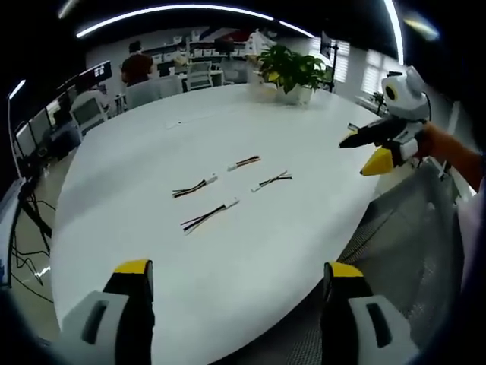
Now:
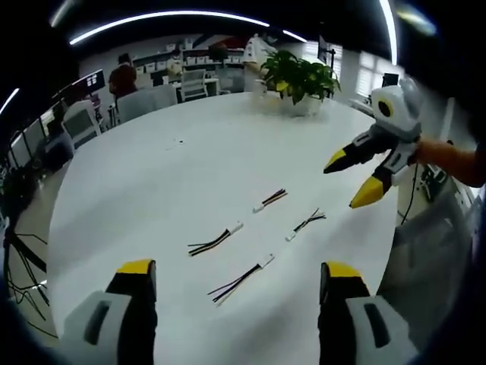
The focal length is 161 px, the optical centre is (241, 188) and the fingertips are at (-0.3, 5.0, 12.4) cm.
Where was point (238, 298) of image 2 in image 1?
[204, 229]
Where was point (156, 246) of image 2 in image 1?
[147, 196]
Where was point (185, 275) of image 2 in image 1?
[167, 211]
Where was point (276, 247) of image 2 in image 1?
[241, 194]
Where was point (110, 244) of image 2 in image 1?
[111, 197]
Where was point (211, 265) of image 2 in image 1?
[188, 204]
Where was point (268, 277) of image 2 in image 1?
[231, 215]
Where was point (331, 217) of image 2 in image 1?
[297, 178]
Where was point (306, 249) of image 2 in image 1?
[268, 198]
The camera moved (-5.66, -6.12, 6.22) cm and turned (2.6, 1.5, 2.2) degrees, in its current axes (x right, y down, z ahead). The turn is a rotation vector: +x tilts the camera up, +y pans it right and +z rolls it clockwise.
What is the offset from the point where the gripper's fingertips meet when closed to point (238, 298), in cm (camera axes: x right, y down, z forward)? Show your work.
Same point in image 1: (204, 229)
Lens distortion: too large to triangulate
Depth by eye ≈ 16.4 cm
Right of the camera ≈ -0.4 cm
Down from the camera ≈ 13.4 cm
From the fingertips = (right, down, depth) − fingertips = (-0.4, 13.4, 16.4) − (-0.3, 5.0, 12.4) = (-0.1, 8.4, 4.0) cm
Between the fingers? no
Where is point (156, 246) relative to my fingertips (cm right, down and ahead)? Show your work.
Same point in image 1: (147, 196)
Lens distortion: too large to triangulate
Depth by eye ≈ 20.9 cm
Right of the camera ≈ -13.0 cm
Down from the camera ≈ 8.8 cm
From the fingertips = (right, down, depth) − fingertips = (-13.0, 8.8, 20.9) − (-0.3, 5.0, 12.4) = (-12.7, 3.8, 8.5) cm
Between the fingers? no
